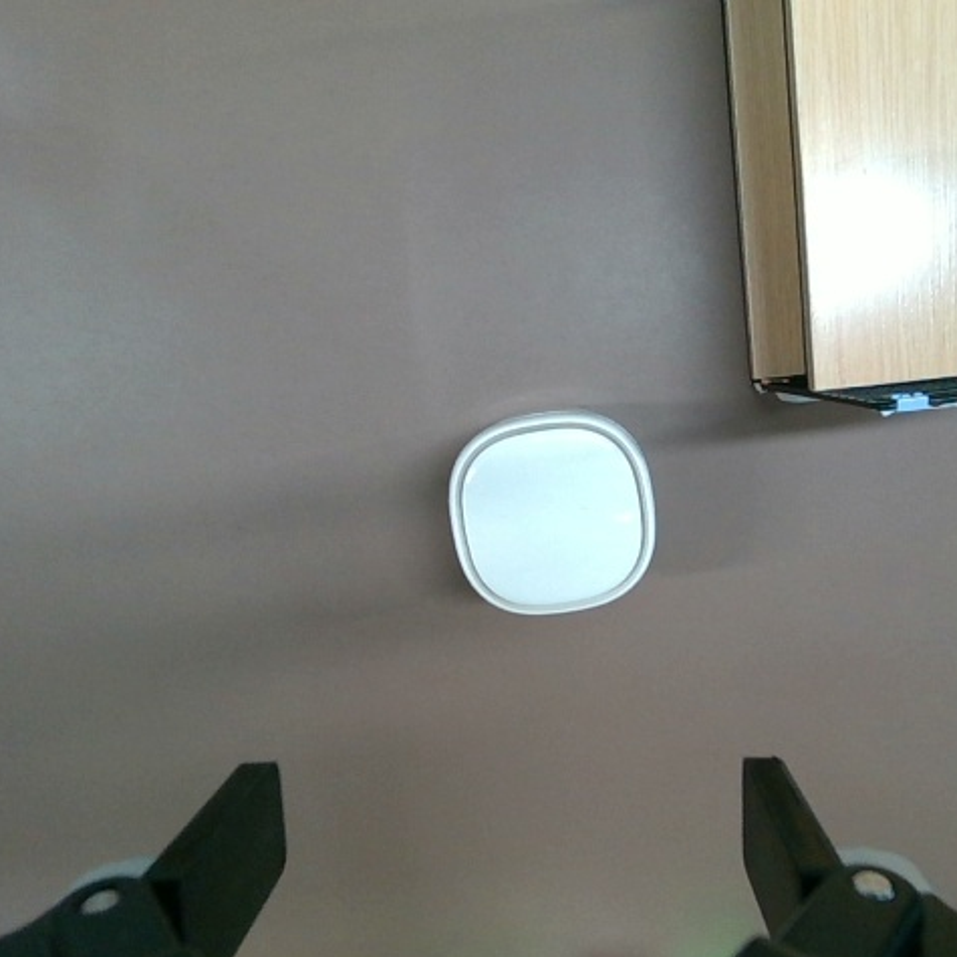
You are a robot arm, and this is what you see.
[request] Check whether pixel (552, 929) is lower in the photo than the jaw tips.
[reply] yes
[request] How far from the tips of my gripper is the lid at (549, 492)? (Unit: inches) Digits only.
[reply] 14
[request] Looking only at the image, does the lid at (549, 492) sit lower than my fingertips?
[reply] no
